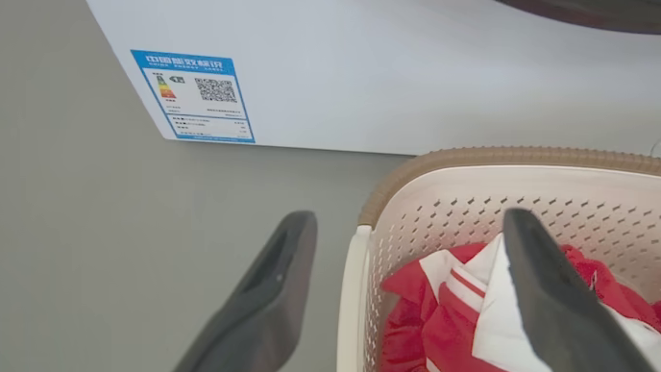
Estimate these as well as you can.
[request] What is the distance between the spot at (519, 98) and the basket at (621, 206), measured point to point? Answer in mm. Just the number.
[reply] 107
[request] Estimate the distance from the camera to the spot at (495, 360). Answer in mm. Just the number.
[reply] 264
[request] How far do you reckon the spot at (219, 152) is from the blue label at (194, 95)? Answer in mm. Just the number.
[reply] 77
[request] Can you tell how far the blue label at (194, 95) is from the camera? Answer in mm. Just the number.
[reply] 371
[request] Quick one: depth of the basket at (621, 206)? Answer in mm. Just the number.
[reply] 302
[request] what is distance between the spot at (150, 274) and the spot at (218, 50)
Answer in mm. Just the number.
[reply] 185
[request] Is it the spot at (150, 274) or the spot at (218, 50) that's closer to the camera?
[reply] spot at (218, 50)
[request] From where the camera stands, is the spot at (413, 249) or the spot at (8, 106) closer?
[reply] spot at (413, 249)
